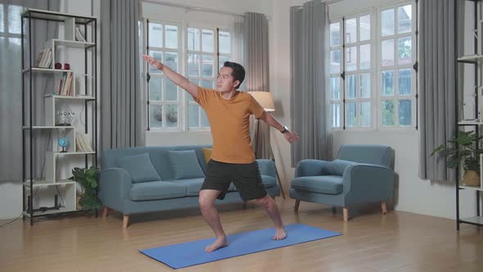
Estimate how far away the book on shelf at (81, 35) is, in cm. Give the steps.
Opposite edges: (76, 26), (82, 41)
Physical span ≈ 17.4 cm
Apparent span = sqrt((82 - 76)^2 + (41 - 26)^2) = 16 px
Focal length ≈ 510 px
Distance from the camera = focal length * physical span / apparent span = 510 * 17.4 / 16 = 554.6 cm
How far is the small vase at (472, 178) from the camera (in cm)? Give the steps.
Opposite edges: (463, 178), (480, 178)
Physical span ≈ 15.6 cm
Apparent span = 480 - 463 = 17 px
Distance from the camera = focal length * physical span / apparent span = 510 * 15.6 / 17 = 468.0 cm
